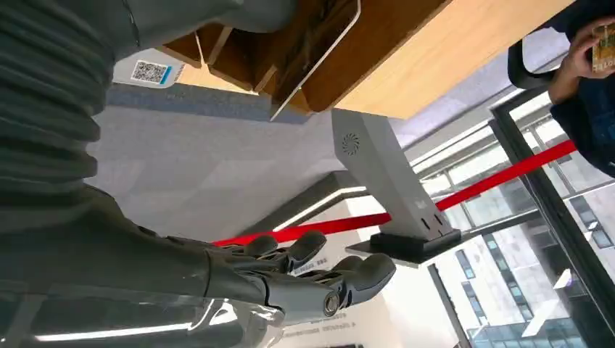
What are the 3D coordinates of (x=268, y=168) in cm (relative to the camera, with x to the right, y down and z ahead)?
(-34.8, -6.9, 278.2)

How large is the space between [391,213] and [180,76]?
1.023 meters

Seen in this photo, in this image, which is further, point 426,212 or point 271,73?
point 426,212

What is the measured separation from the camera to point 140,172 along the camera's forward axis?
2.083m

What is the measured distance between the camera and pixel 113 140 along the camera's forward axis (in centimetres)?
165.9

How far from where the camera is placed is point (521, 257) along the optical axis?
3433 mm

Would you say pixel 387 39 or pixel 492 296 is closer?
pixel 387 39

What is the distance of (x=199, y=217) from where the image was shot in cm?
345.7

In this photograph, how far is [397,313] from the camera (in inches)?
117.33

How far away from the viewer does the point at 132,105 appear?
4.801ft

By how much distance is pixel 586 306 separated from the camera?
10.128ft

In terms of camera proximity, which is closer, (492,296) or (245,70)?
(245,70)

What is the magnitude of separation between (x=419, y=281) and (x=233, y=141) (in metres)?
2.541

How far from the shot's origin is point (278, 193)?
11.856ft

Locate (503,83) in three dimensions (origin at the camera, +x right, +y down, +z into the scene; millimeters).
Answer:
(1686, -806, 2681)

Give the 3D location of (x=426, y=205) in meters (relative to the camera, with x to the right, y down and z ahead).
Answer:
(0.458, 0.113, 1.216)

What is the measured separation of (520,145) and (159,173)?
123.98 inches

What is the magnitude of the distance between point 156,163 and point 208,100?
70.7 cm

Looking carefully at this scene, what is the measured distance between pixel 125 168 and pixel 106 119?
0.562m

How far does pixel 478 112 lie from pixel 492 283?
6.679 ft

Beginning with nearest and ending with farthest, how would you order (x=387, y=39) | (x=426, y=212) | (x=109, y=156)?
(x=387, y=39) < (x=426, y=212) < (x=109, y=156)

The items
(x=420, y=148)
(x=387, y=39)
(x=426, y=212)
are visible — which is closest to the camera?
(x=387, y=39)

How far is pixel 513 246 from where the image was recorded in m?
3.489
